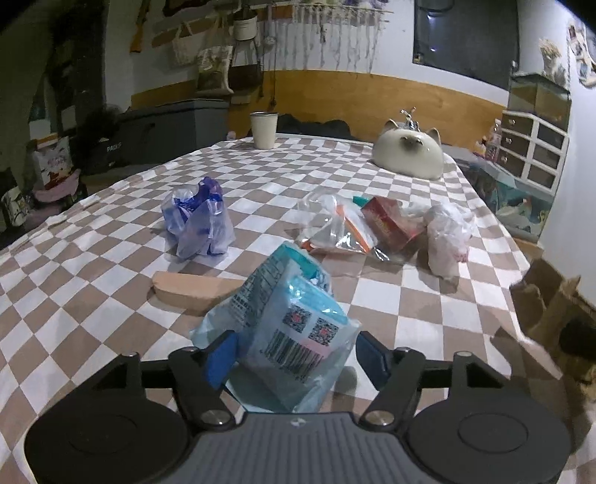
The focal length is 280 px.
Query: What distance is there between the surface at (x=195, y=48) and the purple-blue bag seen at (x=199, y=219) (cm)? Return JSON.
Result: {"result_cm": 188.5}
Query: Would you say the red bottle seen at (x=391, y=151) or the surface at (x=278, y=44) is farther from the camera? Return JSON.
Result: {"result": null}
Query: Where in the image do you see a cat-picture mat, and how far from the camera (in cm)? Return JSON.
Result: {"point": null, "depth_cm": null}
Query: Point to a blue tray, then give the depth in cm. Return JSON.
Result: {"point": null, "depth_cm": null}
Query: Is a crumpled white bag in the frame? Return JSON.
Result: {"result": true}
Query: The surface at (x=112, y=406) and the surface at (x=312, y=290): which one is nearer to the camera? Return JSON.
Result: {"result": "surface at (x=112, y=406)"}
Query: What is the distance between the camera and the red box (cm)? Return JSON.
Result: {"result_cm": 25.1}
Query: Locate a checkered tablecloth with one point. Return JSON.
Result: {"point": [111, 268]}
